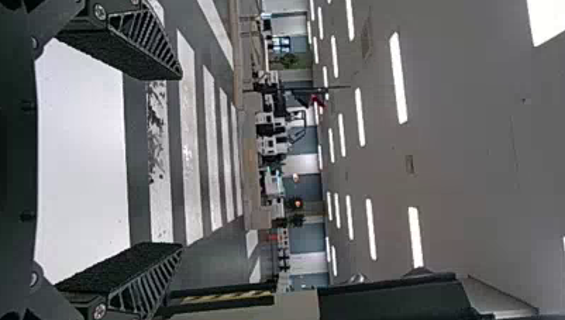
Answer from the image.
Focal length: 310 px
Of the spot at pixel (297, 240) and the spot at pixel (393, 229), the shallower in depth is the spot at pixel (393, 229).
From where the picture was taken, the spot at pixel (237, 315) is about 2.44 m away.
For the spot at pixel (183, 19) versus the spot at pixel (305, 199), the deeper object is the spot at pixel (305, 199).
